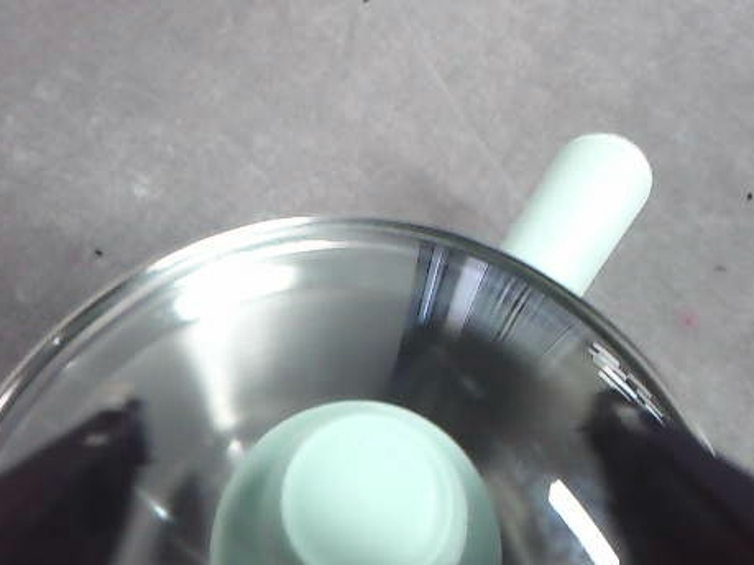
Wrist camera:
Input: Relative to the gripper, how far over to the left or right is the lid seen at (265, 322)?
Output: For the lid seen at (265, 322): 0.025 metres left.
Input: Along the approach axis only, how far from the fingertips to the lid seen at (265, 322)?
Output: I'd say 0.045 metres.
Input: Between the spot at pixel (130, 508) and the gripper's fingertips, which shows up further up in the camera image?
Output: The gripper's fingertips are further up in the camera image.
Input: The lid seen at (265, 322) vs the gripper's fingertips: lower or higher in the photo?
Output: In the photo, the lid seen at (265, 322) appears higher than the gripper's fingertips.
